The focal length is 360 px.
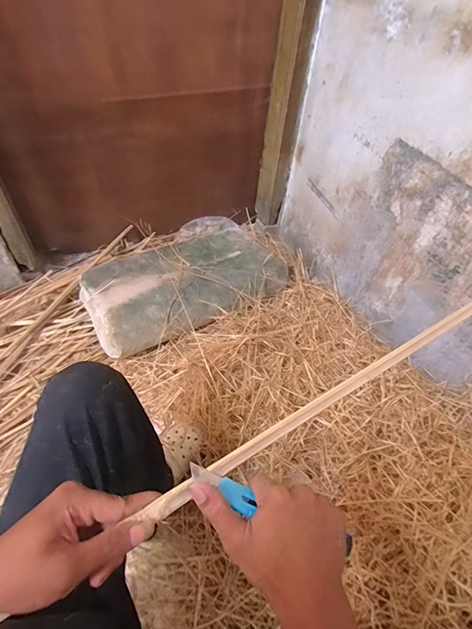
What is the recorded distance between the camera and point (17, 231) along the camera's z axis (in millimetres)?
1049

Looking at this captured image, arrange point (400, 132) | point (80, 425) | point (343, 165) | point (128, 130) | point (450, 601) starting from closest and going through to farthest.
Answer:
point (80, 425) → point (450, 601) → point (400, 132) → point (343, 165) → point (128, 130)

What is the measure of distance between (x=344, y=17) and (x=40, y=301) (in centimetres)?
109.9

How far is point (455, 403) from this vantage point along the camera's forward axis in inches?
27.12

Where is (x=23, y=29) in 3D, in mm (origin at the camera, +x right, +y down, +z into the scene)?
(-516, -691, 858)

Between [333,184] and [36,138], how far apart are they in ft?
2.781

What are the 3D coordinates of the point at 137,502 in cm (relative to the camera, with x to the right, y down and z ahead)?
(-8.2, 15.5, 30.0)

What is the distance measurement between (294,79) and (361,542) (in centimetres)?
113.3

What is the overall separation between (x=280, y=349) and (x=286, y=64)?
801 mm

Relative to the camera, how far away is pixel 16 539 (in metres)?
0.265

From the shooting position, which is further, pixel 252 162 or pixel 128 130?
pixel 252 162

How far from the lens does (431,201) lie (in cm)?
72.7

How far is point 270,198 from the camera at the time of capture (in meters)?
1.319

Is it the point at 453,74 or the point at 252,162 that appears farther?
the point at 252,162

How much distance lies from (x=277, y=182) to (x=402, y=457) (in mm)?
965

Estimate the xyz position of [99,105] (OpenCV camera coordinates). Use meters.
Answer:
(-0.378, -0.579, 0.982)

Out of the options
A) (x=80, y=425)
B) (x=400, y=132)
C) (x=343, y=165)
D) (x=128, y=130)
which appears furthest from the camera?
(x=128, y=130)

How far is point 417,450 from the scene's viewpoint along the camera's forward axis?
0.648m

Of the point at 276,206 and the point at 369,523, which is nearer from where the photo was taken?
the point at 369,523

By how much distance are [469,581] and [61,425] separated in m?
0.697

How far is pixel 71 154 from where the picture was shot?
3.504 ft

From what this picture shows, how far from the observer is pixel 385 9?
71.7 cm

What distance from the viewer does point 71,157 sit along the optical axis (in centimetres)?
107.4
